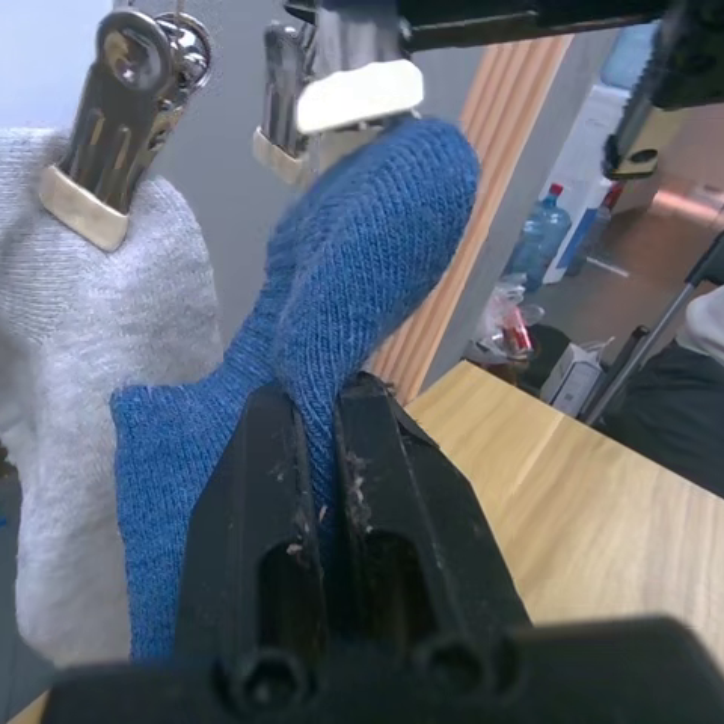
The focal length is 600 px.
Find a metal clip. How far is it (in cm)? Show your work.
Position in the image: (344, 82)
Edge pixels: (315, 67), (417, 67)
Span in the image = 417 − 315 = 102 px
Real span ≈ 2.0 cm
Depth = focal length × real span ÷ span in the image = 600 × 2.0 ÷ 102 = 11.8 cm
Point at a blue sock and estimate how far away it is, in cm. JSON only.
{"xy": [347, 287], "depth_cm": 8.9}
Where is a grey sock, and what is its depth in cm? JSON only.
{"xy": [74, 391], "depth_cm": 15.6}
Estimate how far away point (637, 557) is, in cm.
38.9
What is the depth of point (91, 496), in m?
0.158
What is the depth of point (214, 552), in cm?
6.6
